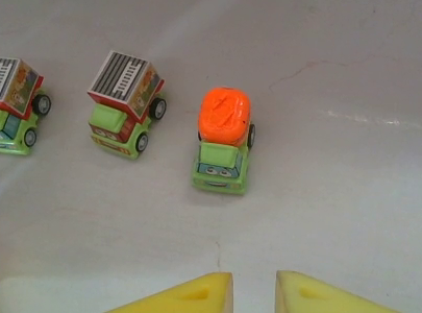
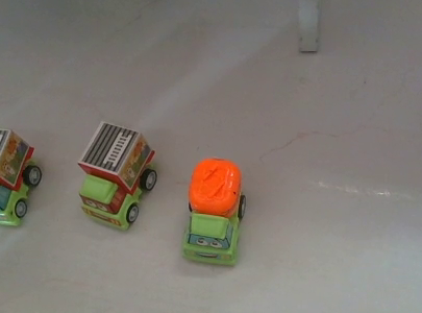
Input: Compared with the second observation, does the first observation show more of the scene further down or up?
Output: Down.
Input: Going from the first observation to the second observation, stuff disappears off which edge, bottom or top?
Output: Bottom.
